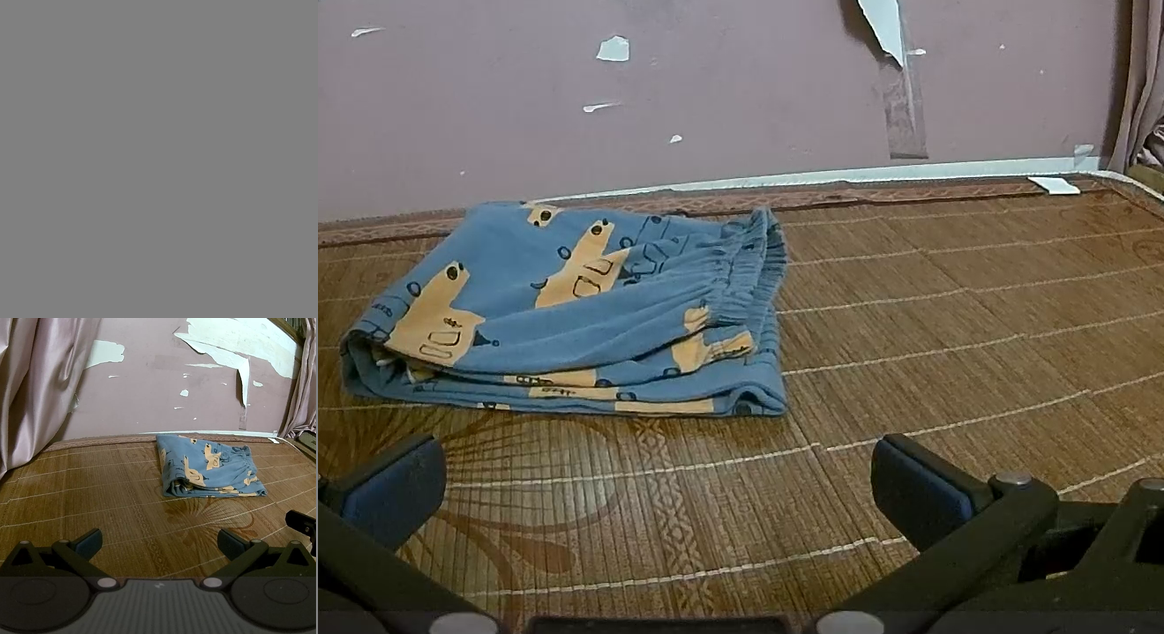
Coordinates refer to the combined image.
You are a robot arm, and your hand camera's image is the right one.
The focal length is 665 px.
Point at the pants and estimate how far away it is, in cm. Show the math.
Position in the image: (571, 316)
Opposite edges: (370, 306), (774, 314)
Size in pixels = √((774 − 370)² + (314 − 306)²) = 404 px
True size ≈ 19.7 cm
Distance from the camera = focal length × true size ÷ size in pixels = 665 × 19.7 ÷ 404 = 32.4 cm
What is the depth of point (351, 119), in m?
0.514
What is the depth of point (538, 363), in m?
0.290
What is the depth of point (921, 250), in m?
0.445
